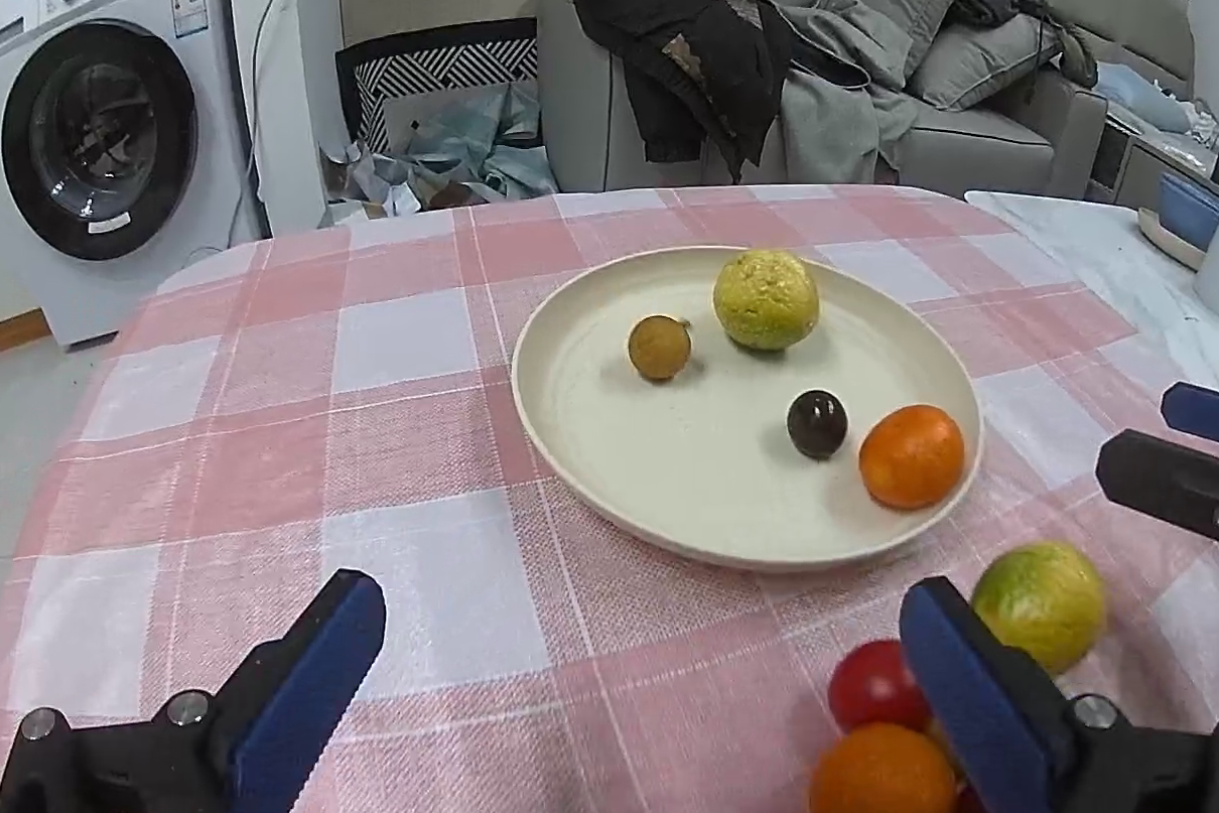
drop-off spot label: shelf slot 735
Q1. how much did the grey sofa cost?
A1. can't tell from the photo.

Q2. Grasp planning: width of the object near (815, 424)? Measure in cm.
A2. 2.6 cm

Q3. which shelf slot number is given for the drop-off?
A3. the drop-off is shelf slot 735.

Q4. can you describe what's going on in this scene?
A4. a round cream plate with a few pieces of fruit sits on a table covered by a pink and white checked cloth, with more fruit on the cloth near the gripper. black and blue gripper fingers reach in from the edges. behind the table there's a front-loading machine and a grey sofa with clothes and cushions piled on it.

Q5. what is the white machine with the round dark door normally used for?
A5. it's normally used for doing laundry.

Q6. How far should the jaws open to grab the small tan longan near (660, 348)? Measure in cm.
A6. 2.8 cm

